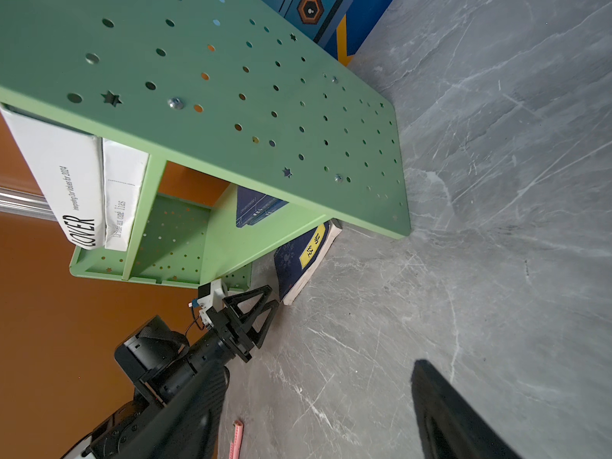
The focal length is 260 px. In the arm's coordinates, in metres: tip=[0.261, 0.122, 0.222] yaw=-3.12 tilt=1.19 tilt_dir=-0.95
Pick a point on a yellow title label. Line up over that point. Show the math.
Yellow title label: at (313, 245)
Going straight down, the gripper lands at: (529, 357)
Gap right in the picture ≈ -0.274 m
Gap up in the picture ≈ 0.163 m
Picture right, in the arm's axes = (cos(yaw), sin(yaw)) = (cos(-3.12), sin(-3.12)) = (-1.000, -0.022)
Picture up, in the arm's axes = (-sin(yaw), cos(yaw)) = (0.022, -1.000)
Move = gap right * picture right + gap up * picture up = -0.274 * (-1.000, -0.022) + 0.163 * (0.022, -1.000) = (0.278, -0.157) m
New position = tip + move = (0.261, 0.122) + (0.278, -0.157) = (0.539, -0.035) m
Distance to move = sqrt(0.278^2 + (-0.157)^2) = 0.319 m
Lined up before the move (within 0.02 m)? 0.319 >= 0.02, so no
